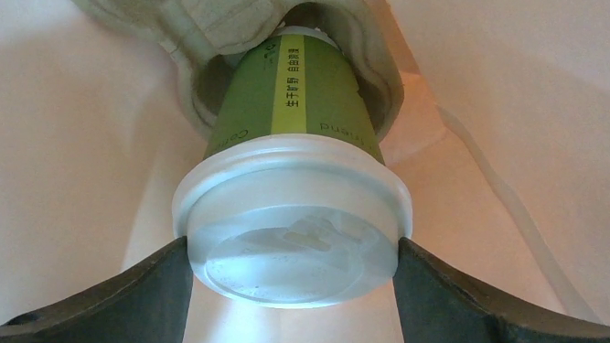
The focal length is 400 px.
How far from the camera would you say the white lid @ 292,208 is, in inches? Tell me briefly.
Looks like 4.8 inches.

